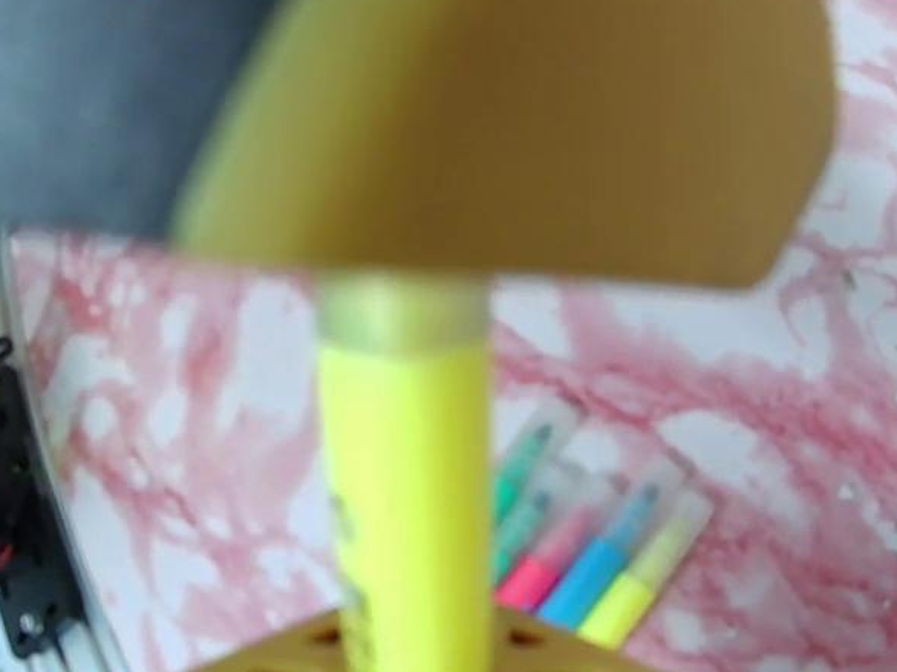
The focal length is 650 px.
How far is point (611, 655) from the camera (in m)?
0.07
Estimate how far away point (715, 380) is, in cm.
22.3
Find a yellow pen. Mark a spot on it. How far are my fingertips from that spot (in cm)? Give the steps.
Where the fingertips would meet: at (451, 643), depth ≈ 9.0 cm
Yellow pen: at (409, 493), depth ≈ 5.3 cm
Ahead = object depth - fingertip depth = 5.3 - 9.0 = -3.7 cm
Right of the fingertips ≈ -0.5 cm
Down from the fingertips ≈ -3.5 cm
Straight-line distance = sqrt(ahead^2 + right^2 + down^2) = sqrt((-3.7)^2 + (-0.5)^2 + (-3.5)^2) = 5.1 cm
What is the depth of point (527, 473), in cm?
22.3
